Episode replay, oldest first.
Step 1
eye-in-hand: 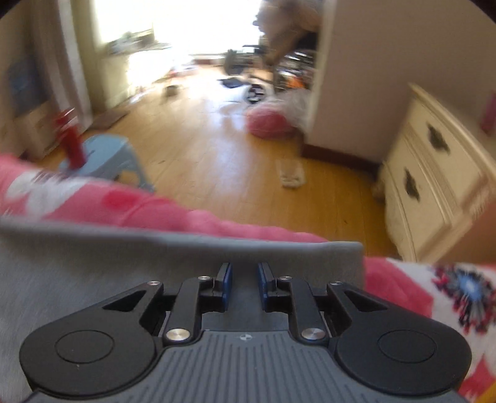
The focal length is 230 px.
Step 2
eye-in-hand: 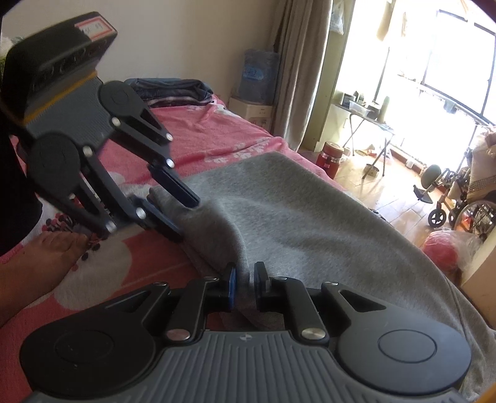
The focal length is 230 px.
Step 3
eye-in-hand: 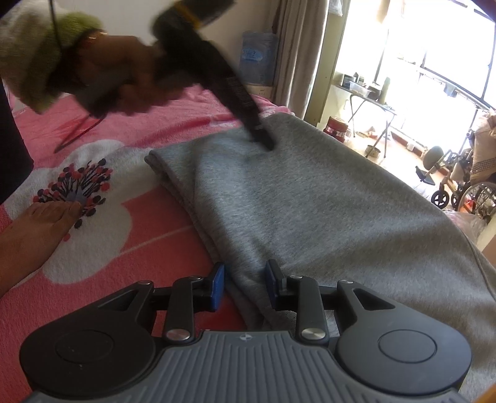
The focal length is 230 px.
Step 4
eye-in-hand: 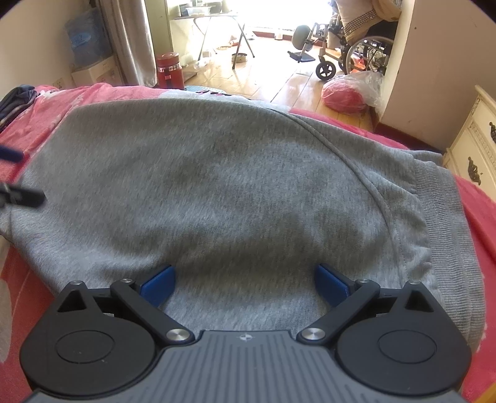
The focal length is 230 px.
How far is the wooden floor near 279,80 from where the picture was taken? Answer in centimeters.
142.9 cm.
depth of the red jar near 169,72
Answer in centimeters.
56.7 cm.
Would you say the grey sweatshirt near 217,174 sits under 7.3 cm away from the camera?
No.
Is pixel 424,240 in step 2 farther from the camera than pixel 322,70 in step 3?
No.
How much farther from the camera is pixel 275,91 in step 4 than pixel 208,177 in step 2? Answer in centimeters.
101.7 cm.
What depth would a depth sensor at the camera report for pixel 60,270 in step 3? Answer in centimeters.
14.7 cm.
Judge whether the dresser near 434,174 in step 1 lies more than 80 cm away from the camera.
No.
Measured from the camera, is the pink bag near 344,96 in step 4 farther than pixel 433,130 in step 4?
Yes.
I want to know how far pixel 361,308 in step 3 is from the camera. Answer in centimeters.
6.8 cm.
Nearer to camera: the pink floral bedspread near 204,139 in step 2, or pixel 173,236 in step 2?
Pixel 173,236 in step 2.
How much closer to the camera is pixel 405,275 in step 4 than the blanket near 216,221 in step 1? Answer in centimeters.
10.6 cm.
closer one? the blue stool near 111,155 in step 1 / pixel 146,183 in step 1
The blue stool near 111,155 in step 1.
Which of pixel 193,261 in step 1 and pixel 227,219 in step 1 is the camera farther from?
Pixel 227,219 in step 1.
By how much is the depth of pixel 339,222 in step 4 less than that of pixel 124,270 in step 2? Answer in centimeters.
6.0 cm.
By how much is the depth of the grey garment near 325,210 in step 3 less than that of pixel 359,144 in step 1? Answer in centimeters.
78.5 cm.
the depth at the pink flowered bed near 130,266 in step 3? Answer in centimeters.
16.0 cm.
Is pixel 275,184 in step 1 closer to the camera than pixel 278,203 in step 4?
No.
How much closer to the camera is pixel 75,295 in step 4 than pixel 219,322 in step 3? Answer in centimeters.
6.8 cm.
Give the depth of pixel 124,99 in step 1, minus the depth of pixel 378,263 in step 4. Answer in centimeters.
151.0 cm.
